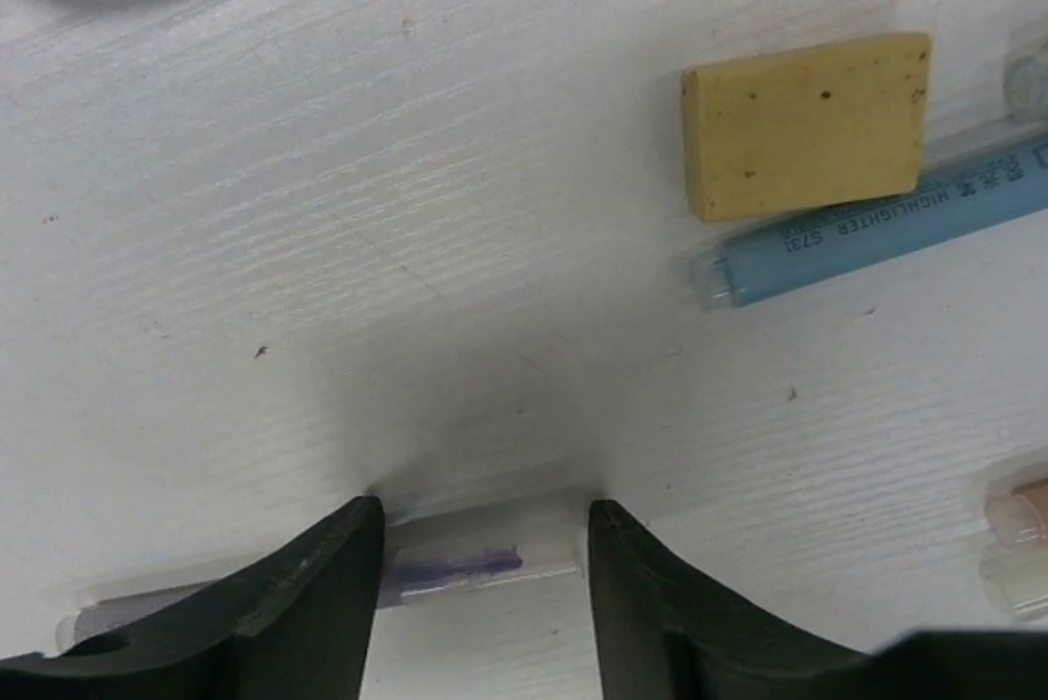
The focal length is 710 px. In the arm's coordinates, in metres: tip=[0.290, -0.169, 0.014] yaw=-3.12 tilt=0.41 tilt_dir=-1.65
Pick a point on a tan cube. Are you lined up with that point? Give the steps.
Tan cube: at (803, 128)
Spot straight below the gripper: (482, 510)
Gap right in the image ≈ 0.047 m
Gap up in the image ≈ 0.075 m
Image right, in the arm's axes = (cos(yaw), sin(yaw)) = (cos(-3.12), sin(-3.12)) = (-1.000, -0.022)
Image up, in the arm's axes = (-sin(yaw), cos(yaw)) = (0.022, -1.000)
Move = gap right × image right + gap up × image up = 0.047 × (-1.000, -0.022) + 0.075 × (0.022, -1.000) = (-0.045, -0.076) m
Goal = tip + move = (0.290, -0.169) + (-0.045, -0.076) = (0.245, -0.245) m
Length of the move = √((-0.045)² + (-0.076)²) = 0.088 m
Lined up (within 0.02 m)? 0.088 ≥ 0.02, so no
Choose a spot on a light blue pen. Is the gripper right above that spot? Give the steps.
Light blue pen: at (1018, 180)
Spot straight below the gripper: (482, 510)
Gap right in the image ≈ 0.083 m
Gap up in the image ≈ 0.067 m
Image right, in the arm's axes = (cos(yaw), sin(yaw)) = (cos(-3.12), sin(-3.12)) = (-1.000, -0.022)
Image up, in the arm's axes = (-sin(yaw), cos(yaw)) = (0.022, -1.000)
Move = gap right × image right + gap up × image up = 0.083 × (-1.000, -0.022) + 0.067 × (0.022, -1.000) = (-0.082, -0.069) m
Goal = tip + move = (0.290, -0.169) + (-0.082, -0.069) = (0.208, -0.238) m
Length of the move = √((-0.082)² + (-0.069)²) = 0.107 m
Lined up (within 0.02 m)? 0.107 ≥ 0.02, so no
